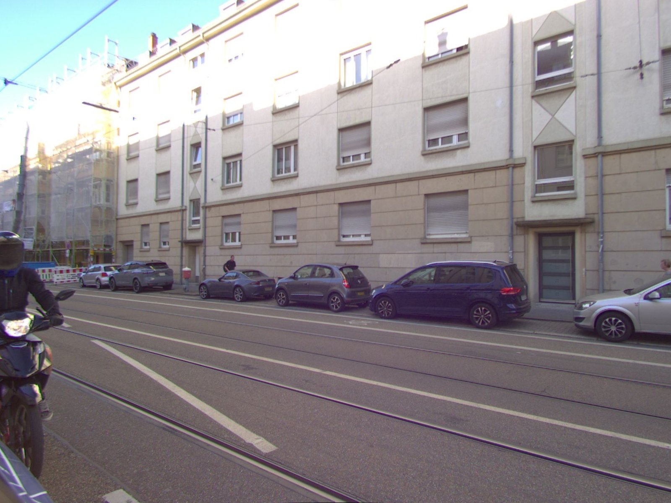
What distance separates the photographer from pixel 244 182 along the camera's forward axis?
2218 centimetres

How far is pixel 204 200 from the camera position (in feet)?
79.4

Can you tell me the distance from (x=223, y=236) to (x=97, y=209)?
1337 cm

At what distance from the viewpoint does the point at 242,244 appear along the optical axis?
22.2 meters

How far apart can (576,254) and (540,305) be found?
189 cm

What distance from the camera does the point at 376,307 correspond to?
12126 mm

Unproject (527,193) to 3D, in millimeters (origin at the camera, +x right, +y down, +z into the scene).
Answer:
(6178, -1804, 13453)

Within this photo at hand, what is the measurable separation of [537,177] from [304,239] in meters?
10.0

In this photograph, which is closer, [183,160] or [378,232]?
[378,232]

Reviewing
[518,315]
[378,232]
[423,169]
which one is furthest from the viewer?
[378,232]

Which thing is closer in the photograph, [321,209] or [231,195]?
[321,209]

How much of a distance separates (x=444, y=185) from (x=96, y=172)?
28012 mm

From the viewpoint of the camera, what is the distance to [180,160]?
26124 millimetres

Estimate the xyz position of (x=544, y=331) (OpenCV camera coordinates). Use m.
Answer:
(4.88, 1.83, 9.77)

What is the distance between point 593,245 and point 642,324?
444cm

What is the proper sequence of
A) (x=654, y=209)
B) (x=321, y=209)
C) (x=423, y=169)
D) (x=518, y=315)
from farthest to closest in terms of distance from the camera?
(x=321, y=209), (x=423, y=169), (x=654, y=209), (x=518, y=315)

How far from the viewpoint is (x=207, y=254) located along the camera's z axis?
24.0 meters

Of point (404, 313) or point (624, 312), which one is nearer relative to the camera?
point (624, 312)

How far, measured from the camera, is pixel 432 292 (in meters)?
11.1

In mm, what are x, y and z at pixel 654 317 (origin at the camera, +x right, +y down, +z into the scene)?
(6291, 1267, 8259)

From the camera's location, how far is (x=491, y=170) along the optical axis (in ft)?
46.4

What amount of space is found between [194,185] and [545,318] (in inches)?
813

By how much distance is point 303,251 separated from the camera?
19.4 meters
